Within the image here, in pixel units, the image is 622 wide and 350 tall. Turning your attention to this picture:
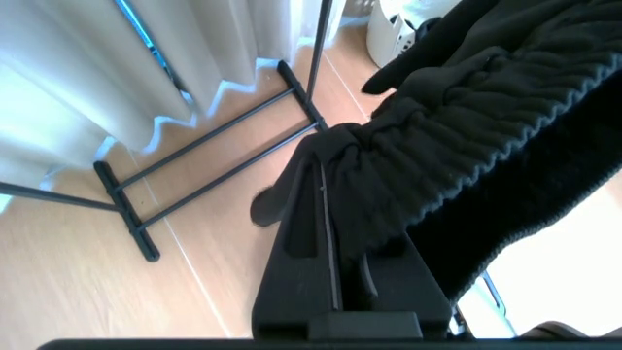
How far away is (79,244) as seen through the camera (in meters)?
1.098

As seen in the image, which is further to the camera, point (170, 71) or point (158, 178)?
point (158, 178)

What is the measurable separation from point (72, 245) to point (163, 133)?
49.7 cm

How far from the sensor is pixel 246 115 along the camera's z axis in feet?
3.995

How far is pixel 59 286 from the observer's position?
106.7 cm

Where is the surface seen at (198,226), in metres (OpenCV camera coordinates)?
(-0.396, 0.184, 1.135)

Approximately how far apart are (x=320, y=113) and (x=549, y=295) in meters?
1.086

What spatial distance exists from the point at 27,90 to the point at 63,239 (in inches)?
23.06

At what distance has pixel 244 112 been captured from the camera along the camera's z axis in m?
1.230

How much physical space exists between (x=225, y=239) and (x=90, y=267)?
46.6 centimetres

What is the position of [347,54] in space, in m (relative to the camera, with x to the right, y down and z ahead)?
(0.156, -0.492, 1.311)

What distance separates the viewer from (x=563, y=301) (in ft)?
3.804

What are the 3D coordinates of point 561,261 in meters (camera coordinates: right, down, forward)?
(0.947, 0.327, 1.192)

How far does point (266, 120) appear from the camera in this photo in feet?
4.036

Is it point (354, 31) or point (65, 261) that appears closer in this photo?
point (65, 261)

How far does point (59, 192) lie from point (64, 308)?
40.2 cm

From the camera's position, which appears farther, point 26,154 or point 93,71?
point 26,154

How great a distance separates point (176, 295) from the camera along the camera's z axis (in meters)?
1.085

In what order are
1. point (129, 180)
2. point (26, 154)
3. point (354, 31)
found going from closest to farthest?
1. point (26, 154)
2. point (129, 180)
3. point (354, 31)

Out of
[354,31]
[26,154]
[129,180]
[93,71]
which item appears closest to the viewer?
[93,71]

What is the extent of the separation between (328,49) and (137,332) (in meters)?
1.258

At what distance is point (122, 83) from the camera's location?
0.907m

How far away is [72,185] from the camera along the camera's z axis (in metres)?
1.140
